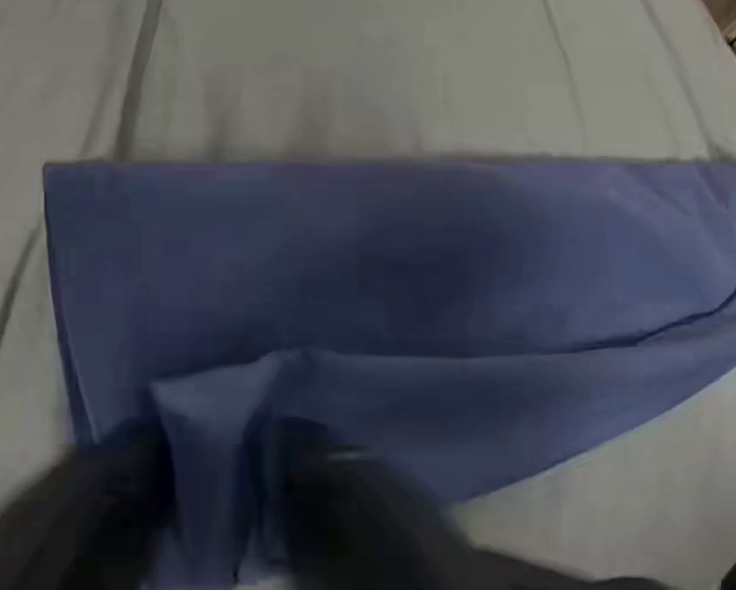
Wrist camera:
(1) Could you estimate how far pixel (63, 115) is from the camera? No need to be exact. Answer in a sentence.
Solution: Pixel (63, 115) is at a depth of 14 centimetres.
(2) Nearer to camera: pixel (127, 240), or pixel (186, 10)? Answer in a sentence.
Solution: Looking at pixel (127, 240) and pixel (186, 10), what sits nearer the lens is pixel (127, 240).
(3) What's the distance from my viewpoint to pixel (25, 394)? No need to be exact. Answer in a sentence.
Solution: Seen from the camera, pixel (25, 394) lies at a depth of 12 centimetres.
(4) Check: pixel (26, 349) nearer than 30 centimetres to camera? Yes or no?
Solution: yes
(5) what is distance of pixel (467, 342) to the camera
No need to be exact. Answer in a sentence.
Solution: The z-distance from the camera to pixel (467, 342) is 18 centimetres.
(6) camera to pixel (443, 255) distance pls
No need to be exact. Answer in a sentence.
Solution: Pixel (443, 255) has a depth from the camera of 18 centimetres.
(7) Pixel (443, 255) to pixel (467, 342), how far? No need to be exact. Answer in a sentence.
Solution: The estimated distance from pixel (467, 342) to pixel (443, 255) is 3 centimetres.
